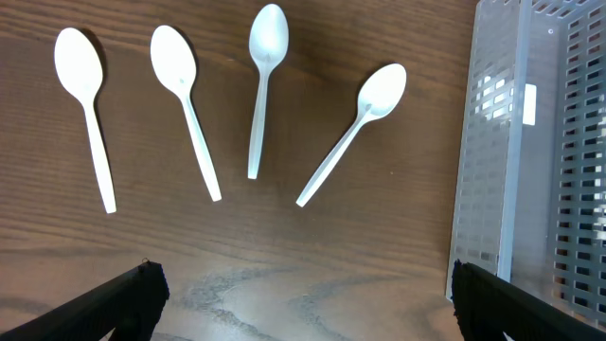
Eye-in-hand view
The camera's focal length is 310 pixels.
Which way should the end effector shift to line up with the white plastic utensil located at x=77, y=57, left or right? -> I'd say left.
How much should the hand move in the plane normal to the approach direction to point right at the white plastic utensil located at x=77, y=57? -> You'd move 8.2 in left and 1.7 in up.
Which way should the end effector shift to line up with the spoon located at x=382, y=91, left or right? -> I'd say right.
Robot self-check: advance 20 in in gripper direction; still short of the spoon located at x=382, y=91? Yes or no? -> No.
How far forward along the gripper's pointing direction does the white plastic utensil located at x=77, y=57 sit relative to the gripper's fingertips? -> 8.8 in from the fingertips.
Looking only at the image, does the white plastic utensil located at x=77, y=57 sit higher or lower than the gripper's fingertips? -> In the image, the white plastic utensil located at x=77, y=57 appears higher than the gripper's fingertips.
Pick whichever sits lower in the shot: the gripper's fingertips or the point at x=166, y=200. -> The gripper's fingertips are lower in the shot.
